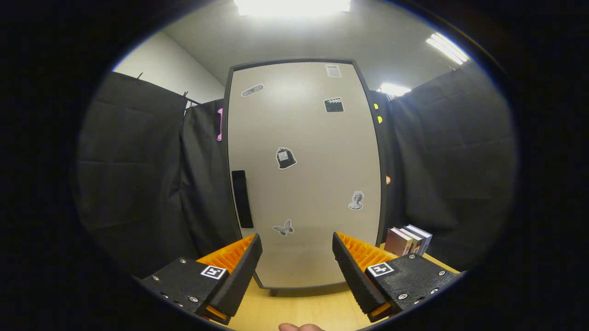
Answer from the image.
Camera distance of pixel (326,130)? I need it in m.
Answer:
0.332 metres from the camera.
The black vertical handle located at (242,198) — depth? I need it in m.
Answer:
Close to 0.328 metres.
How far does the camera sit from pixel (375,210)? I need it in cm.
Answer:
34.0 centimetres, roughly.
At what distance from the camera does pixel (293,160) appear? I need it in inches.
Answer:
13.1 inches or so.
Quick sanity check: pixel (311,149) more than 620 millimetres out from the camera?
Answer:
nope
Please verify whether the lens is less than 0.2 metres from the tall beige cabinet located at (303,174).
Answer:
nope
